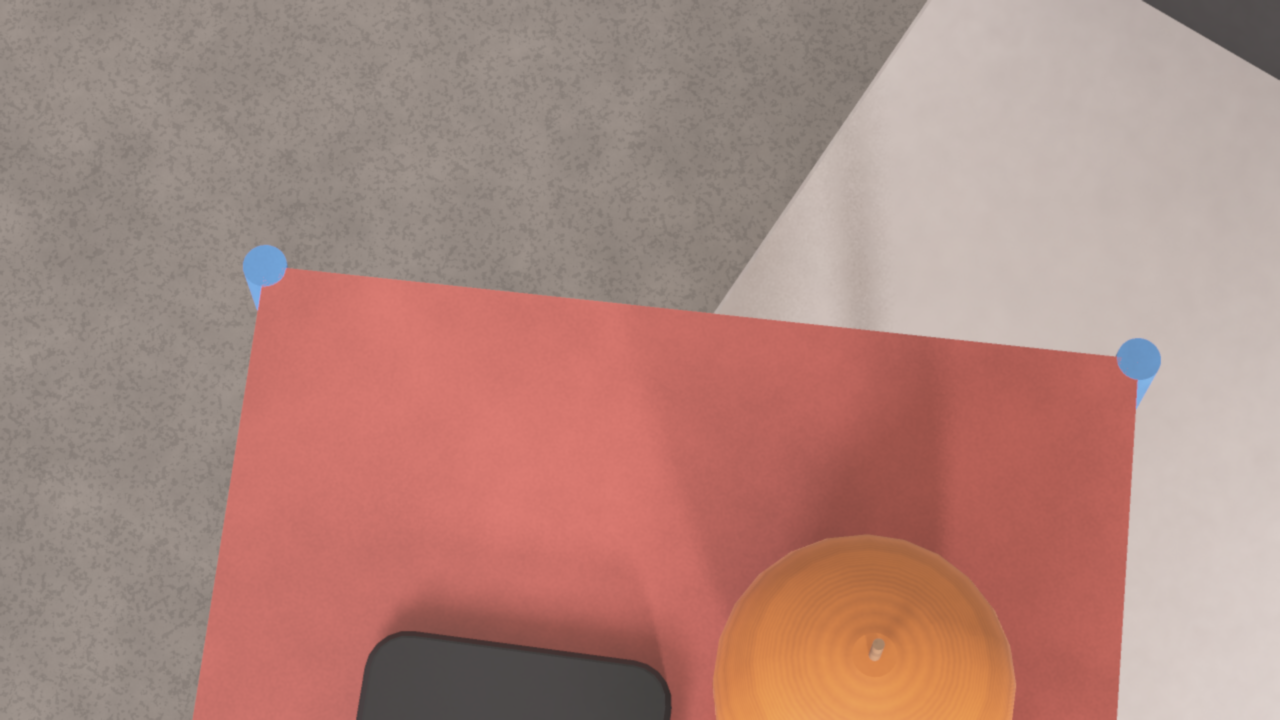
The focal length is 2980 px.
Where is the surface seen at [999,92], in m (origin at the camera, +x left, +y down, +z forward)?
(-0.171, -0.128, 1.420)

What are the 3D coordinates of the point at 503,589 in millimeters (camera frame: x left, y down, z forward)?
(32, 53, 688)

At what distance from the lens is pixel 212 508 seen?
7.605 ft

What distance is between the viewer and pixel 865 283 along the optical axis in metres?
1.389

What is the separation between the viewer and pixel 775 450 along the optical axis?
27.52 inches

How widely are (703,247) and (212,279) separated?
393 millimetres

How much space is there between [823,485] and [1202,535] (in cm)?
69.1

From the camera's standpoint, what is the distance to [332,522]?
2.273 feet

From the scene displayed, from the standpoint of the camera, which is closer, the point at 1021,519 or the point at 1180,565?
the point at 1021,519

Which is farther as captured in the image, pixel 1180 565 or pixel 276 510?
pixel 1180 565

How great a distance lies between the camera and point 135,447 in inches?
91.85

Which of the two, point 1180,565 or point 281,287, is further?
point 1180,565

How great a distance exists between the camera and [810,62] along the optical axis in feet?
8.003

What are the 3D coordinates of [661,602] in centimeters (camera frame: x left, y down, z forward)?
(-0.5, 5.6, 68.7)

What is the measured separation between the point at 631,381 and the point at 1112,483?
0.378ft

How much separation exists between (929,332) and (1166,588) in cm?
16.0

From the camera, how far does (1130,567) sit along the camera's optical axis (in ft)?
4.421

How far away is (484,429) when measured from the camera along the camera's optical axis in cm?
70.0

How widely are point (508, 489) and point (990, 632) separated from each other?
12.5cm

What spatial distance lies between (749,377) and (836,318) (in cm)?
68.3

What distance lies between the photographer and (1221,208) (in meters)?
1.402
